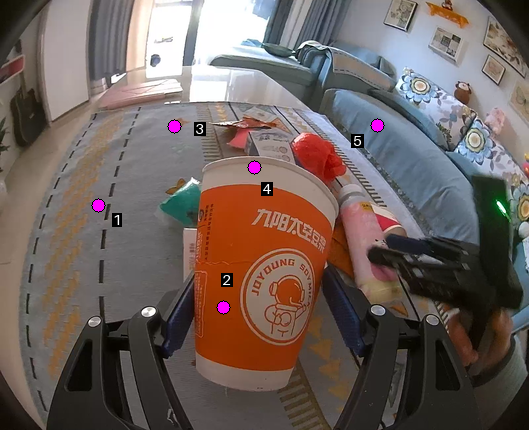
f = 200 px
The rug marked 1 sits 20 cm from the camera.
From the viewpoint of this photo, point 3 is 34 cm away.
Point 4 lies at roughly 9 cm from the camera.
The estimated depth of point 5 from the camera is 84 cm.
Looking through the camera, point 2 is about 8 cm away.
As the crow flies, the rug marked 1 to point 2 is 24 cm.
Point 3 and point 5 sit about 95 cm from each other.
